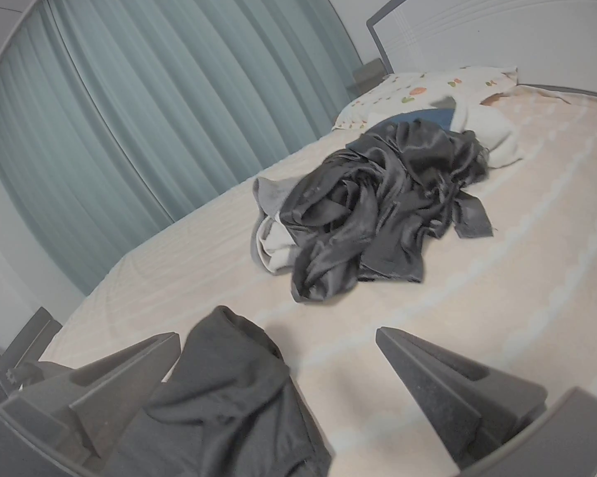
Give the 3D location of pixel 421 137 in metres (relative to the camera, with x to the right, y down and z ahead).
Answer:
(0.162, -0.127, 0.242)

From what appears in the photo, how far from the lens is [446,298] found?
0.555 ft

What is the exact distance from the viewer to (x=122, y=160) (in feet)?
3.804

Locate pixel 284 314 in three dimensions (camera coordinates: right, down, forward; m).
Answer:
(-0.015, 0.088, 0.242)

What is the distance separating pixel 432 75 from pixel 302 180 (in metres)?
0.729

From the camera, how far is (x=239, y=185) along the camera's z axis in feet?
3.391

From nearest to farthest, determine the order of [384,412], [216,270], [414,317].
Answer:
[384,412] < [414,317] < [216,270]

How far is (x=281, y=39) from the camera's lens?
1011mm

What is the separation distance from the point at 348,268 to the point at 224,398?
6.63 inches

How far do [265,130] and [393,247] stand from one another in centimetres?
129.6

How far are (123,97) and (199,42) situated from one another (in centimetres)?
63.3

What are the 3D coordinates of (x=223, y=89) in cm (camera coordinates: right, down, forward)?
(-44.6, -92.6, 109.3)

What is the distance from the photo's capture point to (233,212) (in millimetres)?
681

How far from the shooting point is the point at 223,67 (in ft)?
3.366

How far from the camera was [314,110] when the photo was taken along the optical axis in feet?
4.205

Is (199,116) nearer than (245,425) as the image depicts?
No

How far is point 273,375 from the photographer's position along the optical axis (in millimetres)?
158

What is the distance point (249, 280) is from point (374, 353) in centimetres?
21.8

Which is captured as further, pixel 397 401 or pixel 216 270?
pixel 216 270

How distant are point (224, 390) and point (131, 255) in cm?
131.1

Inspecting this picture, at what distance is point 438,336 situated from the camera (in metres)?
0.148

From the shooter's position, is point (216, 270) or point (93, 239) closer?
point (216, 270)

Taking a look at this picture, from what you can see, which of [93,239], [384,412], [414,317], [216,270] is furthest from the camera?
[93,239]
